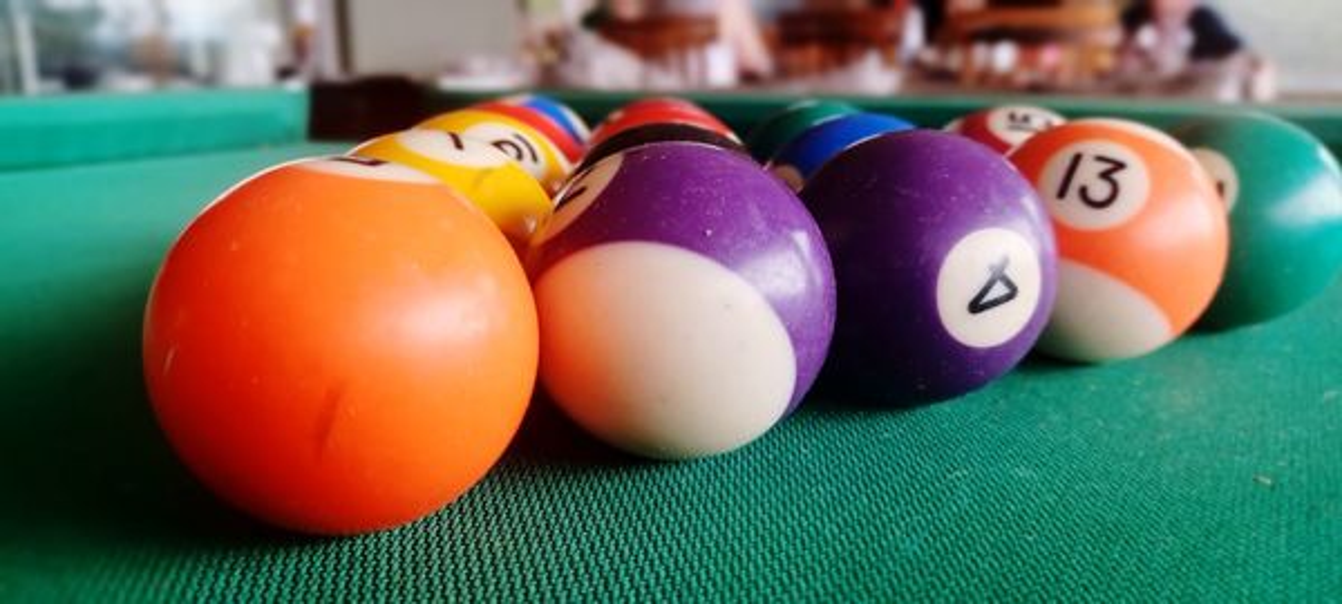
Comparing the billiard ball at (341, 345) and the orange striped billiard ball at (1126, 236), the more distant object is the orange striped billiard ball.
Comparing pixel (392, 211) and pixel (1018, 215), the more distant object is pixel (1018, 215).
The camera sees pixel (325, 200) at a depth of 225 mm.
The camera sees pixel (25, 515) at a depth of 225 mm.
